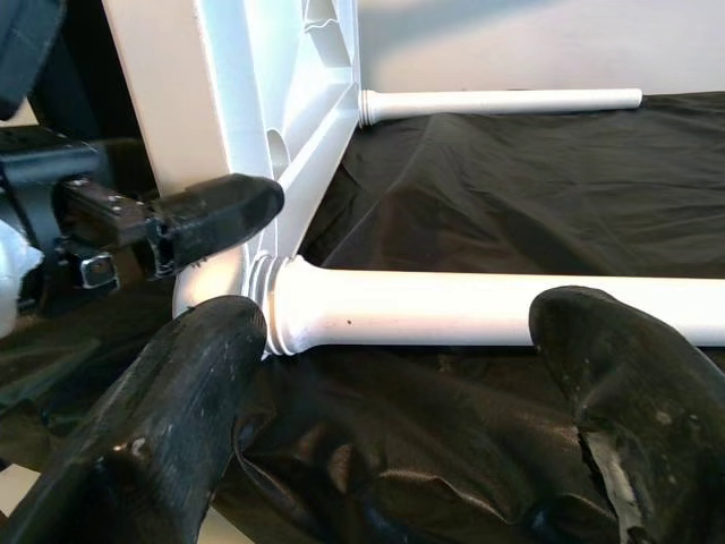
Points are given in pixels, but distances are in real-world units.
Please estimate how far the point at (497, 506) lies from the point at (460, 389). Don't use digits.
Answer: five centimetres
Please estimate how far the point at (244, 183) lies from the point at (462, 489). Don't use digits.
Answer: fourteen centimetres
Please estimate how far the point at (322, 181) lies from the point at (428, 188). Don't use digits.
Answer: nine centimetres
Is it more than 7 centimetres from the camera to the point at (462, 489)? Reply YES or NO.
Answer: YES
Estimate how far from the lens the point at (322, 181) is. Don't use digits.
Answer: thirty-six centimetres
Compare the depth of the point at (460, 389) and the point at (497, 506). Which is farther?
Answer: the point at (460, 389)
How far off is the point at (113, 17) from whoever took this picture? Don't use digits.
Answer: sixteen centimetres
